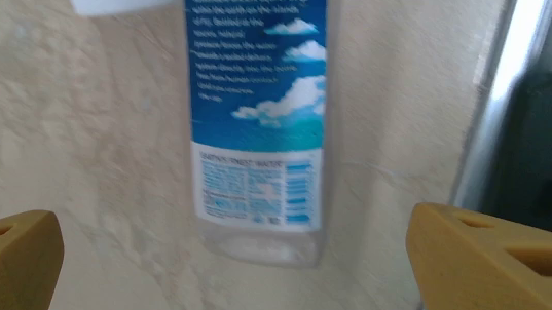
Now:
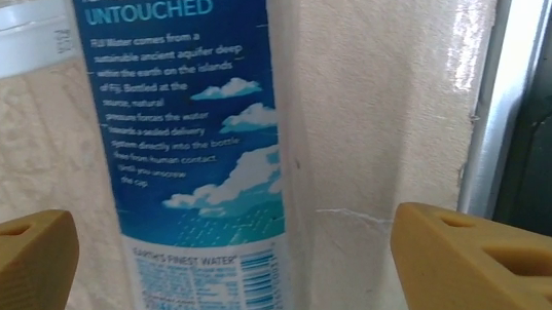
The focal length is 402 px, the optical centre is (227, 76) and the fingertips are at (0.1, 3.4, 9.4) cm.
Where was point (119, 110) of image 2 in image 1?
[207, 39]
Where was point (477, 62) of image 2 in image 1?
[488, 40]
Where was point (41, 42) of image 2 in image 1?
out of view
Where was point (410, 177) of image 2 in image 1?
[422, 135]
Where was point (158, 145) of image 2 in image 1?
[234, 67]
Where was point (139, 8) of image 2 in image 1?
out of view
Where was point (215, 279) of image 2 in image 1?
[264, 179]
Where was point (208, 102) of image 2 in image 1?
[277, 36]
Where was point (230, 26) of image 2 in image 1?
out of view
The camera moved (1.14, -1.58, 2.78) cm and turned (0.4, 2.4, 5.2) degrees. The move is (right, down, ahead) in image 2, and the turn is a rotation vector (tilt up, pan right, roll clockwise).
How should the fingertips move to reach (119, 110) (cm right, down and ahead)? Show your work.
In image 1: (207, 39)
Lens distortion: small
Corrected for the turn = (207, 39) rotated by (-0.4, -2.4, -5.2) degrees = (187, 44)
Disparity in x = 187 − 119 = 68 px
Pixels from centre = 187 − 227 = -40 px
Depth = (focal length × move right − pixels from centre × move ahead) ÷ disparity = (402 × 1.14 − (-40) × 2.78) ÷ 68 = (458.28 − (-111.2)) ÷ 68 = 569.48 ÷ 68 = 8.4 cm
Right of the camera = (x − centre x) × depth ÷ focal length = (119 − 227) × 8.4 ÷ 402 = -2.3 cm
Down from the camera = (y − centre y) × depth ÷ focal length = (110 − 76) × 8.4 ÷ 402 = 0.7 cm
Offset = (right, down, depth) − fingertips = (-2.3, 0.7, 8.4) − (0.1, 3.4, 9.4) = (-2.4, -2.7, -1.0) cm
Between the fingers? no
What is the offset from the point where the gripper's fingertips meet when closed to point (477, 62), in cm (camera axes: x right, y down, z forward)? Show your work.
In image 1: (488, 40)
Lens distortion: small
Corrected for the turn = (488, 40) rotated by (-0.4, -2.4, -5.2) degrees = (460, 22)
Disparity in y = 22 − 62 = -40 px
Pixels from centre = 22 − 76 = -54 px
Depth = (focal length × move down − pixels from centre × move ahead) ÷ disparity = (402 × (-1.58) − (-54) × 2.78) ÷ (-40) = (-635.16 − (-150.12)) ÷ (-40) = -485.04 ÷ (-40) = 12.1 cm
Right of the camera = (x − centre x) × depth ÷ focal length = (477 − 227) × 12.1 ÷ 402 = 7.5 cm
Down from the camera = (y − centre y) × depth ÷ focal length = (62 − 76) × 12.1 ÷ 402 = -0.4 cm
Offset = (right, down, depth) − fingertips = (7.5, -0.4, 12.1) − (0.1, 3.4, 9.4) = (7.4, -3.8, 2.7) cm
Between the fingers? no
